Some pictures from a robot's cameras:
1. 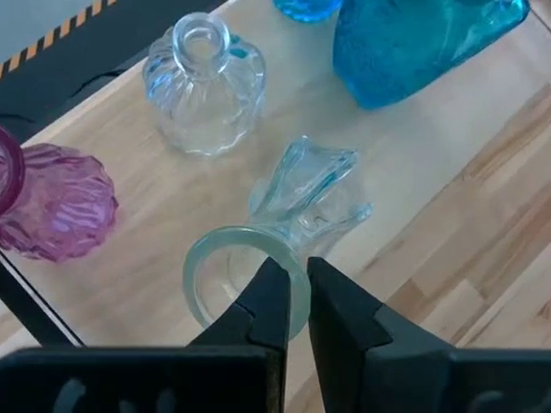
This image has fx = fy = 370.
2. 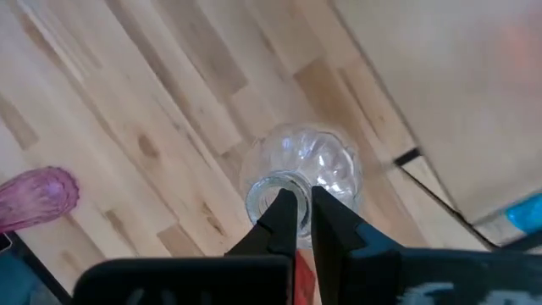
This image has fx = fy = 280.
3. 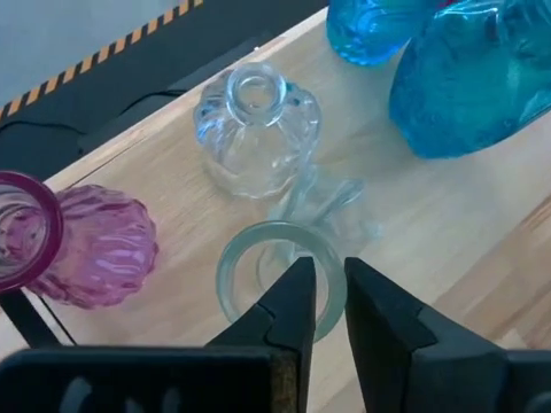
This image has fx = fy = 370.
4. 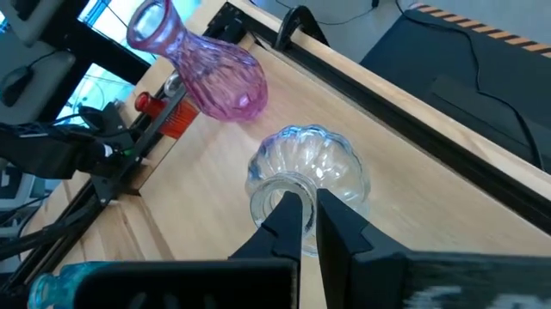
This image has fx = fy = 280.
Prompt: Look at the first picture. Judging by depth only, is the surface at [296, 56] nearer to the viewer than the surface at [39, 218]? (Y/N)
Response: N

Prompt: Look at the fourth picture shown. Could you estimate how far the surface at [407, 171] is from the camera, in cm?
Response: 17.8cm

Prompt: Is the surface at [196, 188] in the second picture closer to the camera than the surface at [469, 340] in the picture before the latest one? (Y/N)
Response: N

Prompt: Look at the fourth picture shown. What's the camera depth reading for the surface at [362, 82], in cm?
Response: 36.4cm

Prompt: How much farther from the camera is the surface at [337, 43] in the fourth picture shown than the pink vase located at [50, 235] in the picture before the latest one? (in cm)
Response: 131.1cm

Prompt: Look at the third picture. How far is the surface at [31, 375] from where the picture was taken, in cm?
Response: 3.6cm

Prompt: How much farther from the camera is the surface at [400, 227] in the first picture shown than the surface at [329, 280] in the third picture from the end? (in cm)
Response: 18.3cm

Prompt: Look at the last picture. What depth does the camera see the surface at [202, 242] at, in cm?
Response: 23.6cm

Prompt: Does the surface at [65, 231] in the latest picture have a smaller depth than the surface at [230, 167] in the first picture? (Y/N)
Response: N

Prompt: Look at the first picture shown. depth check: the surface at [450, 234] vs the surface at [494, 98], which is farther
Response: the surface at [450, 234]

